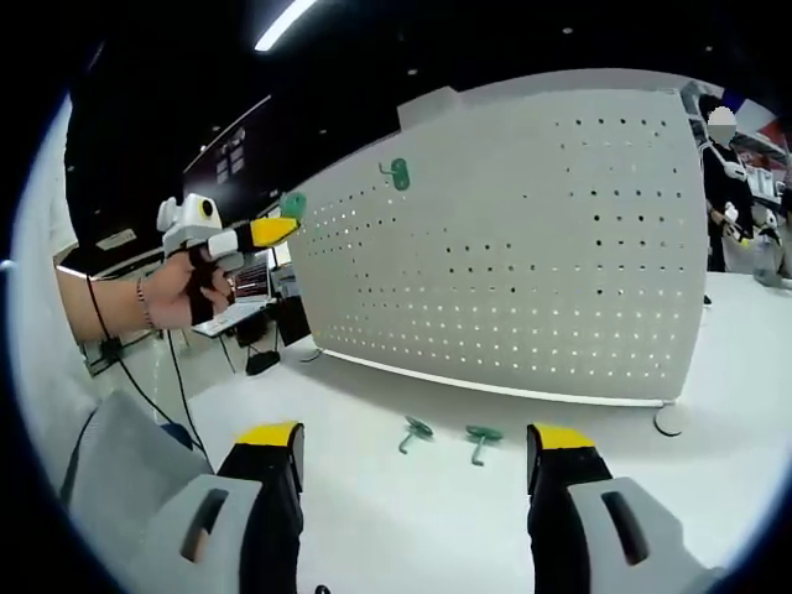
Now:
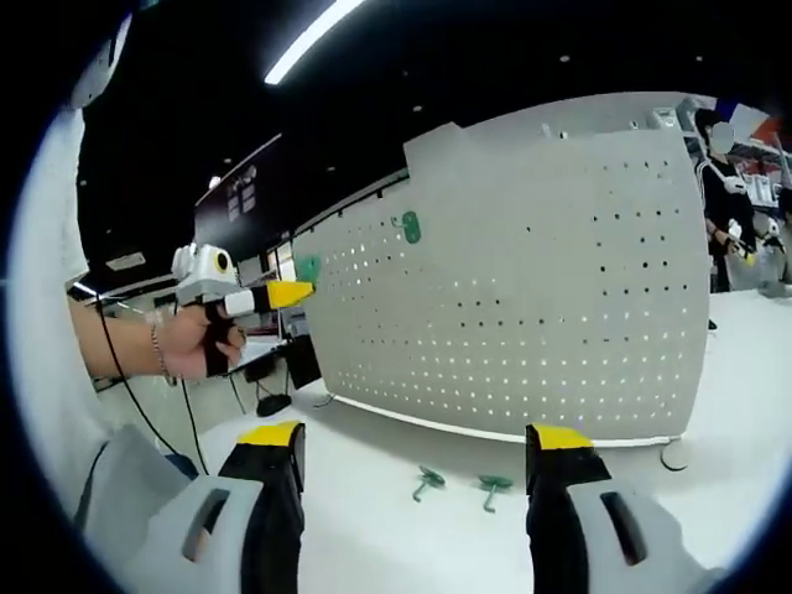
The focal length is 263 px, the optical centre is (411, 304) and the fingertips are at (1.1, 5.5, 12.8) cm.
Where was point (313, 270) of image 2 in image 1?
[297, 206]
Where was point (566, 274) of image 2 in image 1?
[558, 222]
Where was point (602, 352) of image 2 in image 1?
[595, 304]
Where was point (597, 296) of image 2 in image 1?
[590, 247]
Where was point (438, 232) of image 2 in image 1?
[428, 180]
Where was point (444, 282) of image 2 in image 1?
[433, 229]
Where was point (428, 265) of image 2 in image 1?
[417, 213]
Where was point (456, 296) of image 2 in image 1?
[444, 242]
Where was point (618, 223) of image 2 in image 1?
[613, 176]
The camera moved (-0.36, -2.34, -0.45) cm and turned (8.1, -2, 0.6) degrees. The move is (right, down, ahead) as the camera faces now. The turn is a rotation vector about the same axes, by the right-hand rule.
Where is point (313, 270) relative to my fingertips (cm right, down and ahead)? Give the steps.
Match in image 1: (297, 206)
Lens distortion: too large to triangulate
Estimated depth ≈ 26.6 cm
Right of the camera ≈ -10.5 cm
Down from the camera ≈ -3.6 cm
From the fingertips = (right, down, depth) − fingertips = (-10.5, -3.6, 26.6) − (1.1, 5.5, 12.8) = (-11.6, -9.1, 13.8) cm
Would closing now pinch that exact spot? no
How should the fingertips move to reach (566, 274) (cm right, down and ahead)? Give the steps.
Match in image 1: (558, 222)
Lens distortion: too large to triangulate
Estimated depth ≈ 24.8 cm
Right of the camera ≈ 16.8 cm
Down from the camera ≈ -3.3 cm
From the fingertips = (right, down, depth) − fingertips = (16.8, -3.3, 24.8) − (1.1, 5.5, 12.8) = (15.7, -8.8, 12.0) cm
Would closing now pinch that exact spot? no
